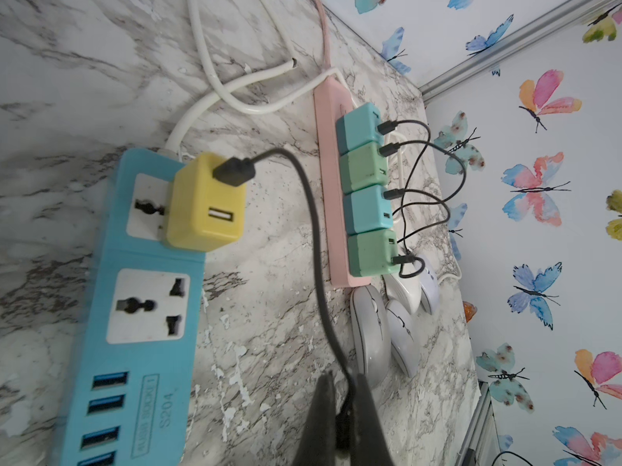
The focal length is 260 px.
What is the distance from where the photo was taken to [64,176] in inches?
6.14

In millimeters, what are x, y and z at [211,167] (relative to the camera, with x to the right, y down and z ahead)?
(-47, -30, 131)

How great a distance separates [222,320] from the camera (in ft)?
0.655

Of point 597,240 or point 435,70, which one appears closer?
point 597,240

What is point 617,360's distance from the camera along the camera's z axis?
46.1cm

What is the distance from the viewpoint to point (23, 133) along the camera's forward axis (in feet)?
0.488

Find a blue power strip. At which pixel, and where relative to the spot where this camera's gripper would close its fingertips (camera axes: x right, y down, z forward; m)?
(135, 315), offset (-0.097, -0.013, 0.046)

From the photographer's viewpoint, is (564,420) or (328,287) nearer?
(328,287)

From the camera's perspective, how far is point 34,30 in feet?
0.522

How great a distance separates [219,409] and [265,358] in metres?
0.045

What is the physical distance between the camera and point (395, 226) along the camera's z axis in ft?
1.379

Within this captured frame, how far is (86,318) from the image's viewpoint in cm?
13.5

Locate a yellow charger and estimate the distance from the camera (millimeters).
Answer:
[203, 206], 127 millimeters

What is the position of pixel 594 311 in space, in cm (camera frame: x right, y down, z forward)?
(58.5, 15.2, 48.3)

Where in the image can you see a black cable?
[317,243]

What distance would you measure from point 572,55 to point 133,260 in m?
0.798

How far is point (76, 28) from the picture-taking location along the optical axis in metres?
0.172

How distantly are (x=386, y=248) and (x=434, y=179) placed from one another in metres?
0.439

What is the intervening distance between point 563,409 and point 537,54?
73.6cm

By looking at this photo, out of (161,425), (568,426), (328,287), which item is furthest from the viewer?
(568,426)
